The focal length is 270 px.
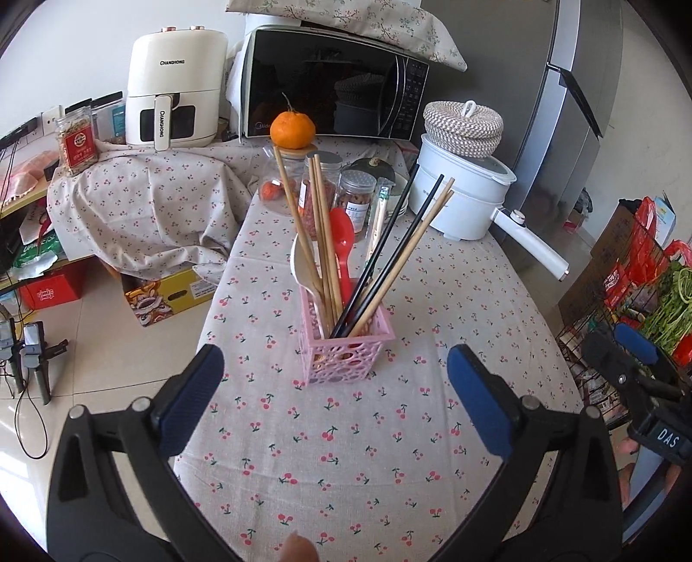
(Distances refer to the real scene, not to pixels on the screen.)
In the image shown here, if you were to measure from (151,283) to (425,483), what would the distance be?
0.661 metres

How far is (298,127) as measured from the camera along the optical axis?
1.331 feet

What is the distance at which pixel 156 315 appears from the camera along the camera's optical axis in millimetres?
589

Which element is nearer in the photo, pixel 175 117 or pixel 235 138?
pixel 175 117

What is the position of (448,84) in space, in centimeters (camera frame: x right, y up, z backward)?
(36.3, 59.6, -63.7)

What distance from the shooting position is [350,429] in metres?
0.243

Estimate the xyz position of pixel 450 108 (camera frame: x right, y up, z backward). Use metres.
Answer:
(0.242, 0.340, -0.440)

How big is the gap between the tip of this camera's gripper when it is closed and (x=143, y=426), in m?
0.096

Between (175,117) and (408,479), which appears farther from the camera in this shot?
(175,117)

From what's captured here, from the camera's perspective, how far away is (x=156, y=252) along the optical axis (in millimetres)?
534

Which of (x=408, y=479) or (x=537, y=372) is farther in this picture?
(x=537, y=372)

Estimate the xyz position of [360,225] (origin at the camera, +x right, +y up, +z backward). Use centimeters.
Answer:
(4.6, 7.9, -45.2)

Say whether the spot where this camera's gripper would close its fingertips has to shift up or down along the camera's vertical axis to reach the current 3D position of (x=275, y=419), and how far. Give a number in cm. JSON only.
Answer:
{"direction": "down", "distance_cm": 11.7}

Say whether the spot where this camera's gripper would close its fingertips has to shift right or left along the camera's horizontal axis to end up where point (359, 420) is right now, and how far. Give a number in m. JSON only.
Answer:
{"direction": "right", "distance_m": 0.027}

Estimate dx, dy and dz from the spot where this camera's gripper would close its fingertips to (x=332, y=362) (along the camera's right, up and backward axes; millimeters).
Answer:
(-1, -51, -110)

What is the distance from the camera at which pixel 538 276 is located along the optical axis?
42.33 inches

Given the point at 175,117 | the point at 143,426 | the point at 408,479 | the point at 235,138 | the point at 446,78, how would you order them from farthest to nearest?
1. the point at 446,78
2. the point at 235,138
3. the point at 175,117
4. the point at 408,479
5. the point at 143,426

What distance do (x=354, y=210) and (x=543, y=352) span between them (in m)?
0.418

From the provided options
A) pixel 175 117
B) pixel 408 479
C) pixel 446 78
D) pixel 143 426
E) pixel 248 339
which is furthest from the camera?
pixel 446 78

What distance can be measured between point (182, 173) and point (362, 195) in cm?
37.3

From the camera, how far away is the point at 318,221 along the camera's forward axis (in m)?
0.238

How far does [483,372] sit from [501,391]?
0.040 feet

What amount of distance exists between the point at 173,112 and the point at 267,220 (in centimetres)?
32.2

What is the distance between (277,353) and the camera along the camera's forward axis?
0.299m

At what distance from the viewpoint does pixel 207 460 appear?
18.8 cm

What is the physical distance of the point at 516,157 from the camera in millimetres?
535

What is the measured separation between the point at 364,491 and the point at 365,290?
20.5 cm
